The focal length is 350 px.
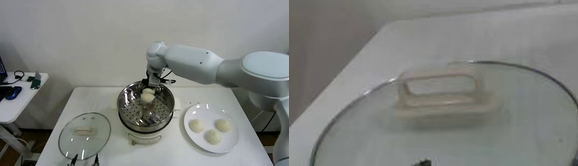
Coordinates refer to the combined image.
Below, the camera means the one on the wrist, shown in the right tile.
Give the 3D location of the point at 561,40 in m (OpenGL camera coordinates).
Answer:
(0.196, 0.066, -0.518)

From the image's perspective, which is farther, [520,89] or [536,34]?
[536,34]

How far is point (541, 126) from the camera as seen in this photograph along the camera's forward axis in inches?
13.65

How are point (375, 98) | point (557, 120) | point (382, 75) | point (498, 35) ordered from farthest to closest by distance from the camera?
1. point (498, 35)
2. point (382, 75)
3. point (375, 98)
4. point (557, 120)

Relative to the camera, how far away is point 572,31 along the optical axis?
1.766 ft

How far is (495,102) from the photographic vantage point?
1.157ft

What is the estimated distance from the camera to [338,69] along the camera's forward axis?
0.852 metres

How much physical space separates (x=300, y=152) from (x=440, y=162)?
0.160 metres

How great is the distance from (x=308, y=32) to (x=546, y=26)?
52.0cm

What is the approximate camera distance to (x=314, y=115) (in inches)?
18.24

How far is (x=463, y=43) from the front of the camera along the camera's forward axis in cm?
57.8

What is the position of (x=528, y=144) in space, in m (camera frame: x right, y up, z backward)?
(0.091, -0.059, -0.328)

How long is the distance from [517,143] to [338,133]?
203 millimetres

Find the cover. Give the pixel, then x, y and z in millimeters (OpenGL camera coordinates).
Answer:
[451,135], at (19, -54, -367)

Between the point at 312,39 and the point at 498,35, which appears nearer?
the point at 498,35

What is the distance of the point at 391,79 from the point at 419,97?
146mm

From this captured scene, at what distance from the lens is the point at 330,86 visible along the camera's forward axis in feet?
1.731

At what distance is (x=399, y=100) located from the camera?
383 millimetres
